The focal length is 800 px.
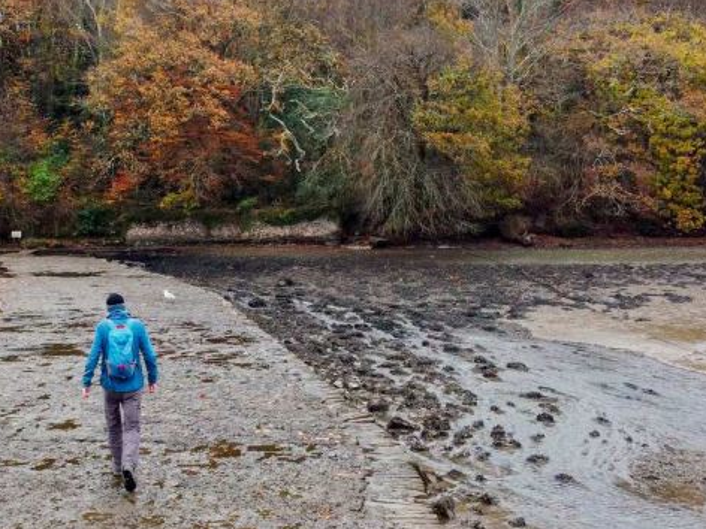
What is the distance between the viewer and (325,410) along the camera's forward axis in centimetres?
1326

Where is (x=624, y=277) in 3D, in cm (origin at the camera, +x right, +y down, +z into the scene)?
(969, 47, 3175)

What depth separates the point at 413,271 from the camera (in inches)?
1315

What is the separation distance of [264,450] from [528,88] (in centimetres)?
3746

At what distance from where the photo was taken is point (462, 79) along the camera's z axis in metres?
41.6

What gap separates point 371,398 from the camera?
14263mm

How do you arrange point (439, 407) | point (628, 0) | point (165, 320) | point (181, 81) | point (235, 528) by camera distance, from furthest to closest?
point (628, 0) → point (181, 81) → point (165, 320) → point (439, 407) → point (235, 528)

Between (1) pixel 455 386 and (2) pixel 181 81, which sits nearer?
(1) pixel 455 386

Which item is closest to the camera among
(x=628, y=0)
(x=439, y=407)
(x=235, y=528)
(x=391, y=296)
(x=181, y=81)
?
(x=235, y=528)

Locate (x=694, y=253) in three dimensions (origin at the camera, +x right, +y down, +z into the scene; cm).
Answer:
(1560, -52, 4115)

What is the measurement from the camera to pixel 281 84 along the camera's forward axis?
44.6 meters

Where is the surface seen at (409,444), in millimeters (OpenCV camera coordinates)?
(765, 2595, 11928)

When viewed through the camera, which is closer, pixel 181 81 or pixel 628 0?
pixel 181 81

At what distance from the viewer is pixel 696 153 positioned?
150 feet

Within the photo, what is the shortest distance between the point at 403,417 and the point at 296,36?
3474 centimetres

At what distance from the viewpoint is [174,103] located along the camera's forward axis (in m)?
41.1

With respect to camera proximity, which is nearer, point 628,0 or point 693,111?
point 693,111

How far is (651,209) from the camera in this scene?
1834 inches

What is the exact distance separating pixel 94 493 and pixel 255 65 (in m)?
37.5

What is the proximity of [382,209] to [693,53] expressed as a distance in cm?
1754

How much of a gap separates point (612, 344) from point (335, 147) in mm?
24362

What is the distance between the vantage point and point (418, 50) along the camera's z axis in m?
40.7

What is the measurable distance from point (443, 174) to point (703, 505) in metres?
32.2
